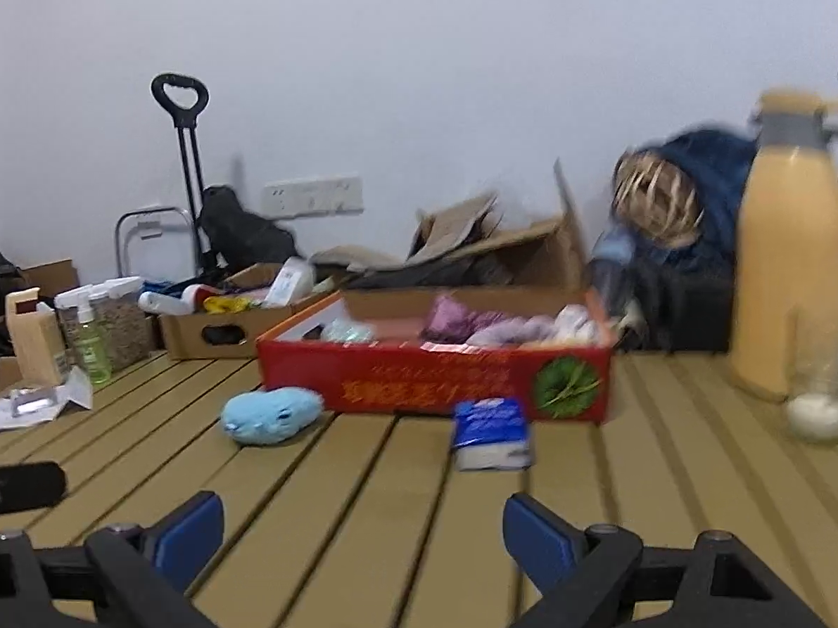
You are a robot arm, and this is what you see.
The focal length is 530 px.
If the blue tissue pack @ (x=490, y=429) were spun around to face directly toward the blue toy, which side of the picture would it be facing, right or left?
a. left b. right
-> a. left
If I push the blue toy from its left side, will it move away from the centre or toward the centre of the photo?
a. toward the centre b. away from the centre
-> a. toward the centre
